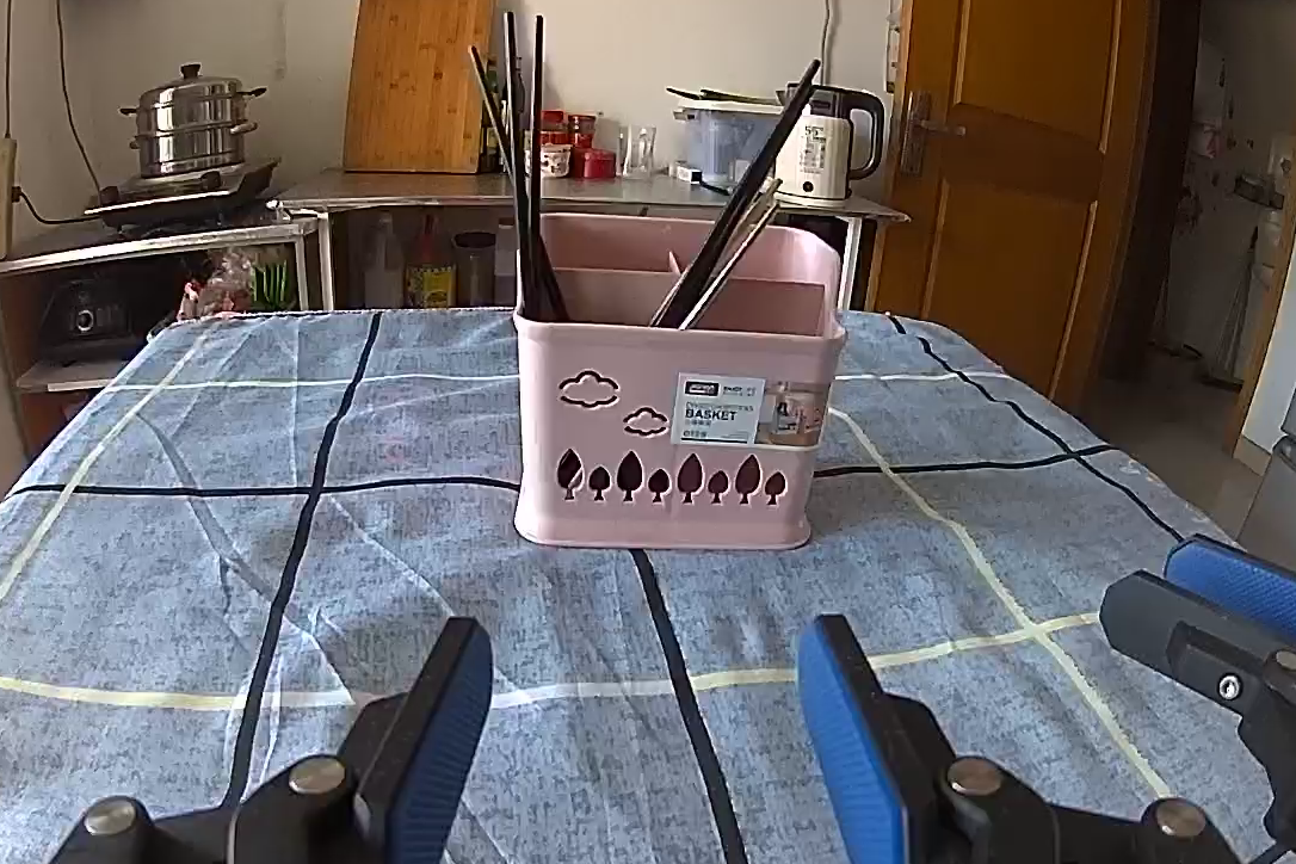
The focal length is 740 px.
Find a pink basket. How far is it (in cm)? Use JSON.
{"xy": [661, 438], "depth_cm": 32.9}
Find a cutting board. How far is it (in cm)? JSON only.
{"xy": [409, 93], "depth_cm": 140.8}
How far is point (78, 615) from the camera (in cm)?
25.1
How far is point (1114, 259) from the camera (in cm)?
163.8
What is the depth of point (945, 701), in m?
0.259
